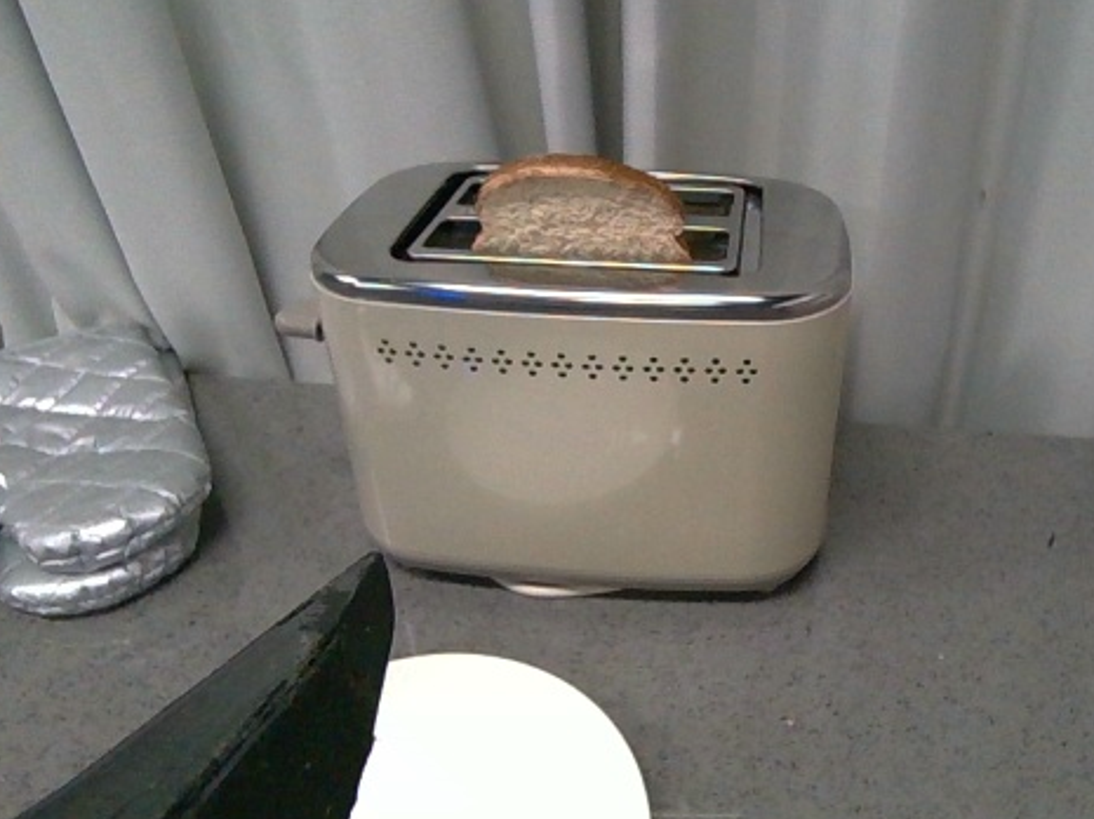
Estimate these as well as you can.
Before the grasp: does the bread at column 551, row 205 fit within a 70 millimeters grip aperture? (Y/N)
Y.
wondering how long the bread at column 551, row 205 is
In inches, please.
Approximately 3.6 inches.
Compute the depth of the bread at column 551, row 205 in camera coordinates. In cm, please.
Approximately 40.7 centimeters.
